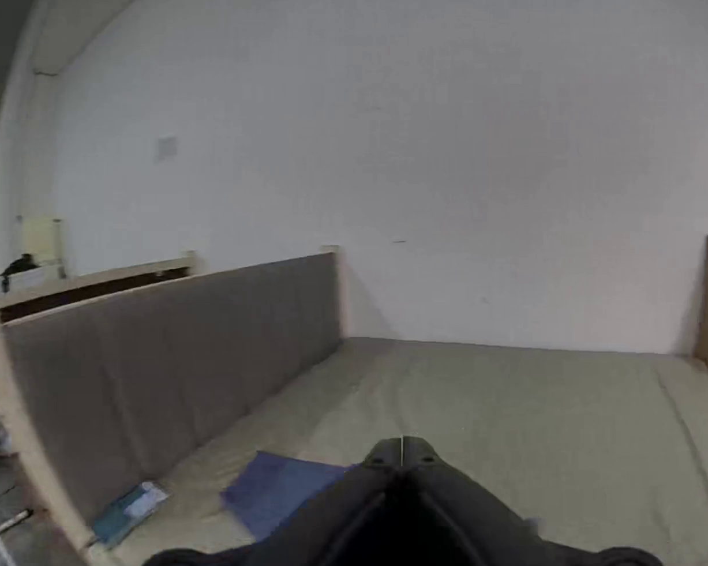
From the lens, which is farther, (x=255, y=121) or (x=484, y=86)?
(x=255, y=121)

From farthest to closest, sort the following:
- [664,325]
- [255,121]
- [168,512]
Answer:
1. [255,121]
2. [664,325]
3. [168,512]

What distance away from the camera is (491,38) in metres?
0.962

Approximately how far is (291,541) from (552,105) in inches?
52.52

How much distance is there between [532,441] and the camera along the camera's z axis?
1.827 ft

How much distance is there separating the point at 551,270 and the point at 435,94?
0.786 metres

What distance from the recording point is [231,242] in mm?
1553

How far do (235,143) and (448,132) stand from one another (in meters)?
0.995

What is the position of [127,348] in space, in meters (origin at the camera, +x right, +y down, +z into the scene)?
(-0.415, 0.108, 0.503)

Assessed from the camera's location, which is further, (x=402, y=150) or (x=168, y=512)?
(x=402, y=150)

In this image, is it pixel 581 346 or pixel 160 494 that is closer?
pixel 160 494

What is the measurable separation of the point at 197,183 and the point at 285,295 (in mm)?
1051

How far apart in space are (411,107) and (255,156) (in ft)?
2.407

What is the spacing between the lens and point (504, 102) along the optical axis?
1.000 m

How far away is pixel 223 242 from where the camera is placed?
1.573m

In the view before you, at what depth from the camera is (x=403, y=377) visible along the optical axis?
3.072 ft

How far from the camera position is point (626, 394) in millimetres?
652

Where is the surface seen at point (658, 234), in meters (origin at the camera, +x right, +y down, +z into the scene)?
(1.099, -0.206, 0.842)

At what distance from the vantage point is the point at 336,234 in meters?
1.333

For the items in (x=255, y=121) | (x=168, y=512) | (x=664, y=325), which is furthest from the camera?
(x=255, y=121)

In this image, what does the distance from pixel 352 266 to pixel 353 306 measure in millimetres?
165

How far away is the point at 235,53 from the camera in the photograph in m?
1.395

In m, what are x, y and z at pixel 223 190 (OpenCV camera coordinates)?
(-0.655, -0.461, 1.527)
